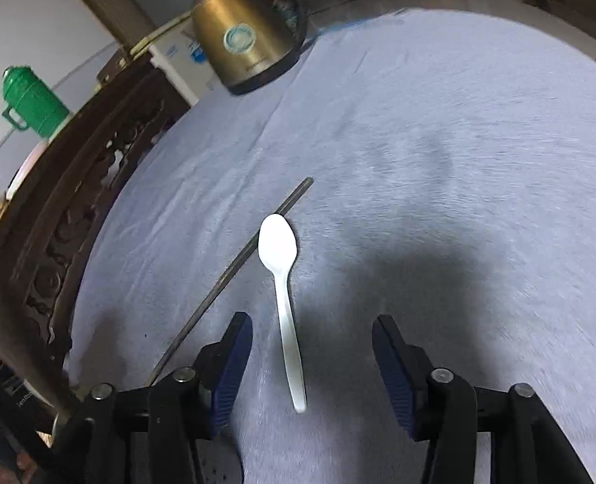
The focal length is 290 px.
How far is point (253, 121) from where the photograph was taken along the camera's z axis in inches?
15.17

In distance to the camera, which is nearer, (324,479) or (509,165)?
(324,479)

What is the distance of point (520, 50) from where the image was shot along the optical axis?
22.3 centimetres

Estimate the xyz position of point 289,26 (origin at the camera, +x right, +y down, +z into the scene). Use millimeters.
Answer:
(-21, -407, 437)

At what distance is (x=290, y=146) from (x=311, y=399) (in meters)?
0.248

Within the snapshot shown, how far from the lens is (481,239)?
0.154 metres

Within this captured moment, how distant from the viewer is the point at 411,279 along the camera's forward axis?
0.542 feet

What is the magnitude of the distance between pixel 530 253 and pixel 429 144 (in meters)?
0.124

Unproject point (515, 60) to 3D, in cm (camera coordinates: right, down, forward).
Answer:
(25.4, -21.7, 21.9)

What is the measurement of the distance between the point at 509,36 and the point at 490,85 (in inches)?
6.56

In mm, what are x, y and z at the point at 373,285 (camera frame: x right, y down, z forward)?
(47, 27, 176)

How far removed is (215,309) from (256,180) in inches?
5.52

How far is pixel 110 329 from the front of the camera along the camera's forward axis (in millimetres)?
296

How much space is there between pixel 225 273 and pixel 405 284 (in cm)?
14.9

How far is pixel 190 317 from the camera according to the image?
238 millimetres

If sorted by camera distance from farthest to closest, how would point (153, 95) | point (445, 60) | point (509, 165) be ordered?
point (153, 95) > point (445, 60) > point (509, 165)

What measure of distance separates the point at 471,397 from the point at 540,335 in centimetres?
9.5

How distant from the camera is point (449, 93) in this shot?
9.32 inches

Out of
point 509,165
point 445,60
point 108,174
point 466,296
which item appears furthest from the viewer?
point 108,174

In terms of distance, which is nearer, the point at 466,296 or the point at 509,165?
the point at 466,296

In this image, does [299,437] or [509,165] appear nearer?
[299,437]

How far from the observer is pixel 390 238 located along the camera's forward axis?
0.188 metres

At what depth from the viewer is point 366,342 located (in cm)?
15.8
